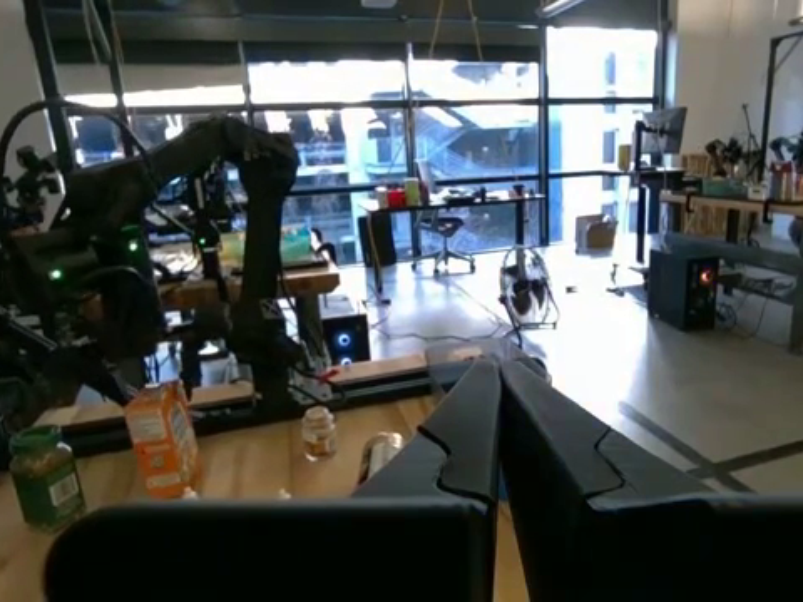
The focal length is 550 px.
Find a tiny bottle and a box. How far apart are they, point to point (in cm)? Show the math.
Tiny bottle: pixel (318, 420), depth ~ 69.8 cm
Box: pixel (154, 412), depth ~ 59.7 cm
Gap across the image ~ 15.9 cm
Depth gap = 69.8 - 59.7 = 10.1 cm
Total distance = sqrt(gap across the image**2 + depth gap**2) = sqrt(15.9**2 + 10.1**2) = 18.8 cm
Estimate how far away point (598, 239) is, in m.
4.888
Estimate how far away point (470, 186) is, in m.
4.398
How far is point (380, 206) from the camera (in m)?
4.052
